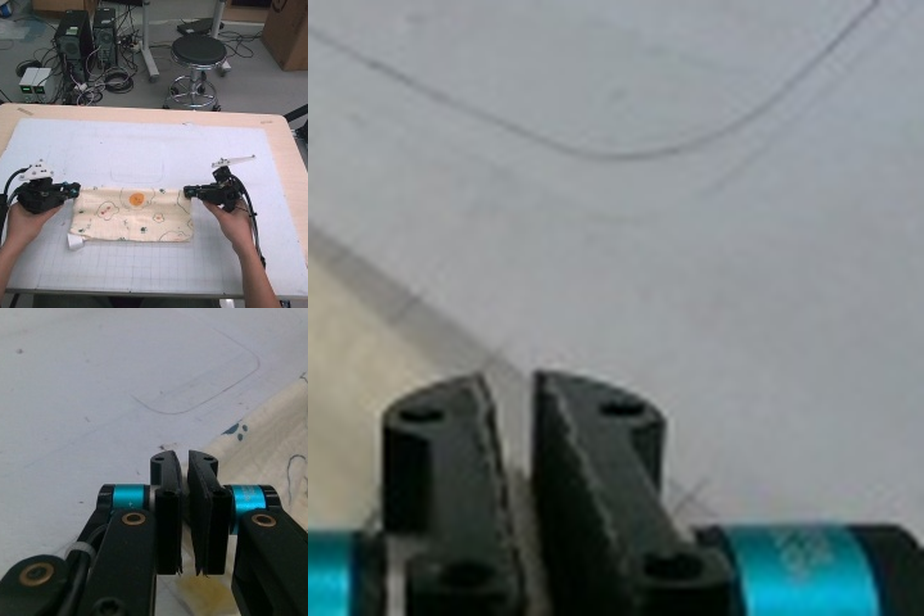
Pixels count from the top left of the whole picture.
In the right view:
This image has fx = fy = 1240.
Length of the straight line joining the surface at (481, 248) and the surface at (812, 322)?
roughly 2.1 in
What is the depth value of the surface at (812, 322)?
roughly 6.8 in
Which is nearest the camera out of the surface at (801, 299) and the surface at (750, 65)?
the surface at (801, 299)
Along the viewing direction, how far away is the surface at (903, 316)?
roughly 6.6 in
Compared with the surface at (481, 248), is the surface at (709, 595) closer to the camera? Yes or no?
yes
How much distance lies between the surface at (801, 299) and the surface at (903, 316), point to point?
roughly 0.5 in
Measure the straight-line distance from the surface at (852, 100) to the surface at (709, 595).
roughly 5.0 in
